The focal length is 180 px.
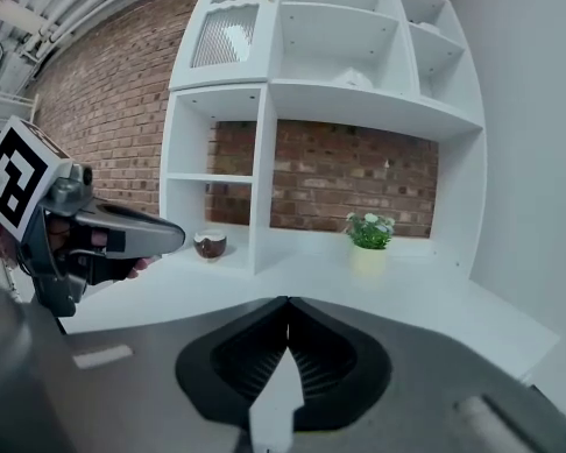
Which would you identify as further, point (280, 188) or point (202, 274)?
point (280, 188)

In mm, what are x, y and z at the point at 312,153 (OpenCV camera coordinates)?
(122, -304, 684)

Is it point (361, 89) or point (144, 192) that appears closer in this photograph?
point (361, 89)

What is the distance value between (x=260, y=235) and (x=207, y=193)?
0.409 meters

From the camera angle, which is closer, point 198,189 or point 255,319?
point 255,319

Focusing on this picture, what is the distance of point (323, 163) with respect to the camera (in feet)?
2.264

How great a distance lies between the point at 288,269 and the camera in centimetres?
51.2

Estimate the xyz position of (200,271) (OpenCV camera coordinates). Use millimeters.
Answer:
(-218, 123, 446)

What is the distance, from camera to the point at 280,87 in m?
0.383

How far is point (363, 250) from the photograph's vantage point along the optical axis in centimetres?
50.6

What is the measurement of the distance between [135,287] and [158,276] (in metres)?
0.066

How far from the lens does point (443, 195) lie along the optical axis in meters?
0.555

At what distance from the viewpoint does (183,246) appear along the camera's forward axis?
552mm

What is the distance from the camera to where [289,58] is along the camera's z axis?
1.769 ft

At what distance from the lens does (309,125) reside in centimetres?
66.0

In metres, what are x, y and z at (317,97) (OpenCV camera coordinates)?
(0.094, -0.359, 0.411)

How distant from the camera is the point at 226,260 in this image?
0.512m

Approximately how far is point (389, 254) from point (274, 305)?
70.3 cm

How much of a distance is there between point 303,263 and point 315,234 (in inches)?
5.90

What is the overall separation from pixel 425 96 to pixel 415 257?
27.87 inches

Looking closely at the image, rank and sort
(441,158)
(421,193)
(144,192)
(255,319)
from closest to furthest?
(255,319) → (441,158) → (421,193) → (144,192)

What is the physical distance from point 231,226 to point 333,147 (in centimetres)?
53.3

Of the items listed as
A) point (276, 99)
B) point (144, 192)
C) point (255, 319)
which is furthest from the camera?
point (144, 192)
